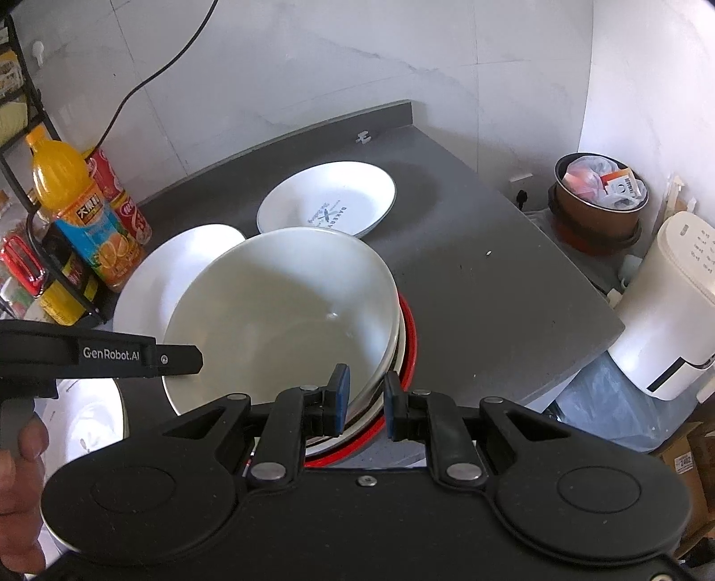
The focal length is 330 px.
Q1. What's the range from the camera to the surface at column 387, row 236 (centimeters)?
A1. 38.5

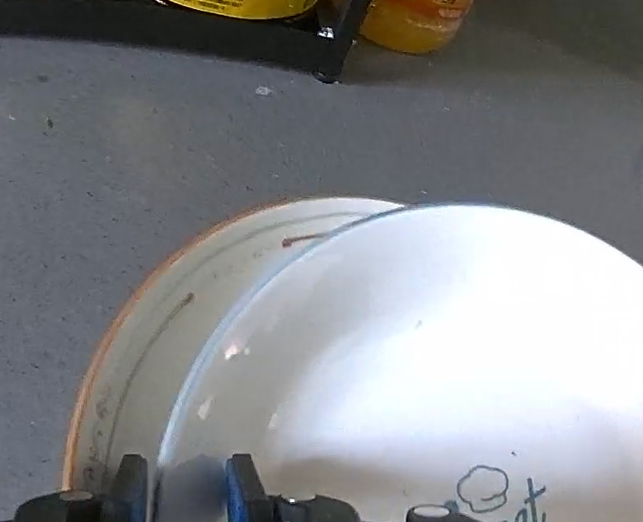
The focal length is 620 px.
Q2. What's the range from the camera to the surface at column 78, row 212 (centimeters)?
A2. 21.8

